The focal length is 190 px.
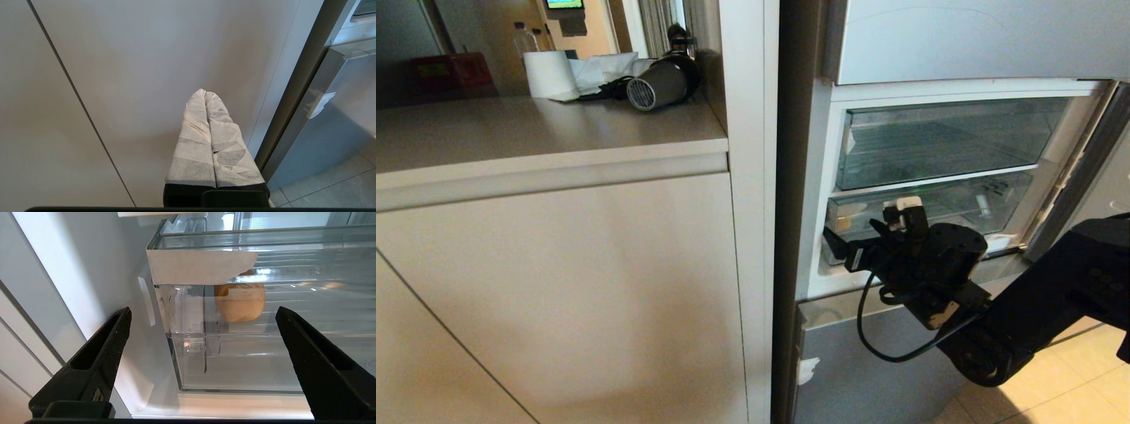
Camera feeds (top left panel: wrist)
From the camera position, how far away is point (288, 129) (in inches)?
25.67

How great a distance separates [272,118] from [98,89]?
55.5 centimetres

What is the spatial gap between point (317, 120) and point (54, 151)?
0.715 metres

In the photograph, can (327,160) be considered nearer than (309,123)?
No

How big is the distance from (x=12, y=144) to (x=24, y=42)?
236mm

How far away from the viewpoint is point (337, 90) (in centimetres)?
49.2

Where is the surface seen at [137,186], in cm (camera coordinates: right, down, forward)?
(-17.3, 27.1, 66.1)

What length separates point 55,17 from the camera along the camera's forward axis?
27.0 centimetres

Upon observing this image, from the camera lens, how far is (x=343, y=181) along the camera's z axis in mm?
1010

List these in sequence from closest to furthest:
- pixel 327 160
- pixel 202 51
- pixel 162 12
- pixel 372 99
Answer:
pixel 162 12 → pixel 202 51 → pixel 372 99 → pixel 327 160

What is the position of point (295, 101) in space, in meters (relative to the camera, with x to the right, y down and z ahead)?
(0.338, -0.019, 0.594)

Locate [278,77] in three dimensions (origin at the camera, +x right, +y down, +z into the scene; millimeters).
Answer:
(248, -84, 520)

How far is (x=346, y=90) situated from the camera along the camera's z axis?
0.506 m

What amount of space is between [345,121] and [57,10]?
0.841 meters

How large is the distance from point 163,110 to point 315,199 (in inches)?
38.18

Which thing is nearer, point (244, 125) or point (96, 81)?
point (96, 81)

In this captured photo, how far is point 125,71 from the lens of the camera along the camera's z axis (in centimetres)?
36.1

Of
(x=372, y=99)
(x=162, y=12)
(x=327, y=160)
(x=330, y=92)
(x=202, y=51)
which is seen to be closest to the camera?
(x=162, y=12)

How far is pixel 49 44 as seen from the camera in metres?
0.291

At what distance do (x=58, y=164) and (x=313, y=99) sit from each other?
692mm

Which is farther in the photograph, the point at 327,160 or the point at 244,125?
the point at 327,160

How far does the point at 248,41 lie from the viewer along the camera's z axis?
1.331 feet

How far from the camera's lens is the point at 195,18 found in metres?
0.335
